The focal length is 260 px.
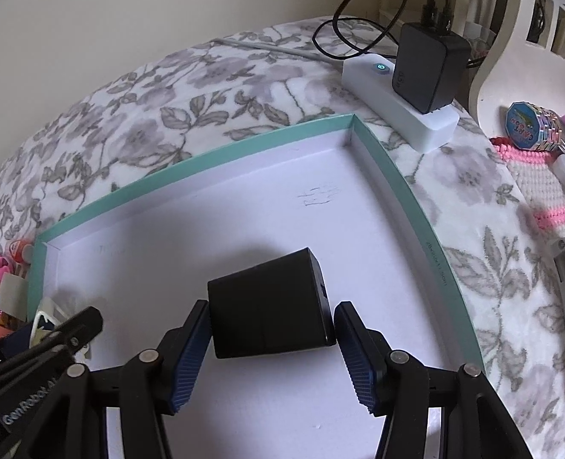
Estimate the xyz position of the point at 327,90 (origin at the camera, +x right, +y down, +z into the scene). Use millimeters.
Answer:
(45, -135, 228)

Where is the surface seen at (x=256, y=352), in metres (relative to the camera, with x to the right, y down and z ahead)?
(-0.010, 0.050, 0.098)

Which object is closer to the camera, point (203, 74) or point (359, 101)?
point (359, 101)

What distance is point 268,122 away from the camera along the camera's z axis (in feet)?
0.712

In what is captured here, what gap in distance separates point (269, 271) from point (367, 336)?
0.048m

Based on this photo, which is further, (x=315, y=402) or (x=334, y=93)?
(x=334, y=93)

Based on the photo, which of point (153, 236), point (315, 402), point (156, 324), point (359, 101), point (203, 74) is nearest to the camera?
point (315, 402)

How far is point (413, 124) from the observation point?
17.8 centimetres

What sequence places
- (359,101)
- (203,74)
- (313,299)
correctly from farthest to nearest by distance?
(203,74), (359,101), (313,299)

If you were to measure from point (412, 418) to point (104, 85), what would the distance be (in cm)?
52.8

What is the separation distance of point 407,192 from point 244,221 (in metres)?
0.105

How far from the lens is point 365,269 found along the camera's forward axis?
0.496ft

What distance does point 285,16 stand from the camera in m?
0.342

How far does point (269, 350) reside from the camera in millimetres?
97

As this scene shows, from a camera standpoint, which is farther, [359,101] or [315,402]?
[359,101]

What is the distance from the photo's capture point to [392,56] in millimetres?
253

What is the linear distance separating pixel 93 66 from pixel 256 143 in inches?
15.80

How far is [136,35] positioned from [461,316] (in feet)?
1.725

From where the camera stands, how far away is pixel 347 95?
224 millimetres

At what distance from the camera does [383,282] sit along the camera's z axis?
147 millimetres

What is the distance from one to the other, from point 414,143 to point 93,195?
29.7 centimetres

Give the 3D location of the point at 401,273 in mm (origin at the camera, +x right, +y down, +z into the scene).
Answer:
(73, 26, 147)

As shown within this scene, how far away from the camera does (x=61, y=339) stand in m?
0.092
